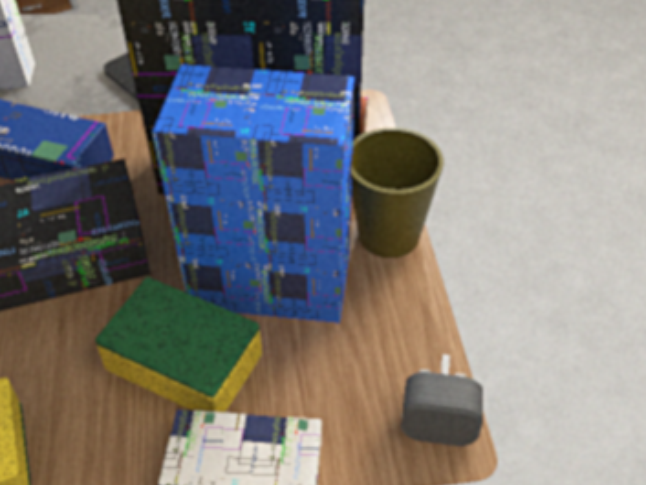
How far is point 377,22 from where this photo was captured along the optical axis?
87.82 inches

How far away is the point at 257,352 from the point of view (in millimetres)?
516

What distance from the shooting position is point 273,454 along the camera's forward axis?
45.8 cm

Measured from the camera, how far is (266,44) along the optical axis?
1.698 feet

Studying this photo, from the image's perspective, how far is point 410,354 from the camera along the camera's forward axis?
20.80 inches

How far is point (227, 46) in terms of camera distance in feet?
1.70

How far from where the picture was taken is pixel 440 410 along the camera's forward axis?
45.6 cm

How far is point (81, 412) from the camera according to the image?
1.647 ft

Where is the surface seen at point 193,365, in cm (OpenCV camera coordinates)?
(-7.8, 7.3, 48.3)

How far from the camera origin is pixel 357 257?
1.913 ft
